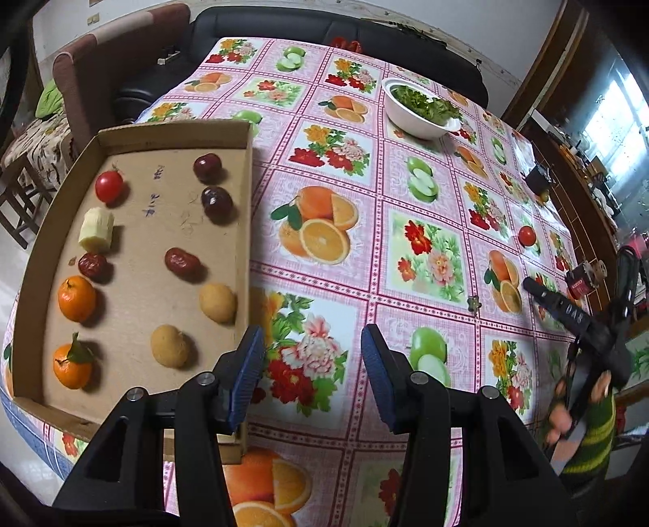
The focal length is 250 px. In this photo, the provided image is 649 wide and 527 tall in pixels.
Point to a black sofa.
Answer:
(283,24)

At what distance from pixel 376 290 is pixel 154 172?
0.834 feet

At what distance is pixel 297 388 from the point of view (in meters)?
0.162

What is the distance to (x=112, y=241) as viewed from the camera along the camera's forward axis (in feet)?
0.565

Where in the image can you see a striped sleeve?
(592, 437)

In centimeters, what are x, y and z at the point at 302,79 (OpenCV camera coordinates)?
(-1.7, -33.6, 35.9)

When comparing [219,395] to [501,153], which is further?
[501,153]

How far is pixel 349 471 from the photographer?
13.5 centimetres

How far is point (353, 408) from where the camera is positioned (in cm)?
16.0

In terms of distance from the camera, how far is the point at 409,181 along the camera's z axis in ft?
0.945

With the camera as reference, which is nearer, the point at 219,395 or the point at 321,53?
the point at 219,395

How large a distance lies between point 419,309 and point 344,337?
7.7 cm

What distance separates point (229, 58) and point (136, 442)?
21.88 inches

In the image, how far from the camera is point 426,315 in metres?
0.207

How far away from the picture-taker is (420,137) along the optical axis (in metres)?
0.340

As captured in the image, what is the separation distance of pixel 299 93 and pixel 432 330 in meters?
0.394

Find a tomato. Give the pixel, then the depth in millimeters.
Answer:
[109,187], 171 millimeters

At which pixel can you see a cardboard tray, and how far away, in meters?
[154,226], 0.189 meters

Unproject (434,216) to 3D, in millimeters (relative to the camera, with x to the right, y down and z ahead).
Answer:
(145, -59, 268)

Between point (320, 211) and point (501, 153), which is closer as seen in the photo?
point (320, 211)

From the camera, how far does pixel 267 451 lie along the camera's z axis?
0.135m
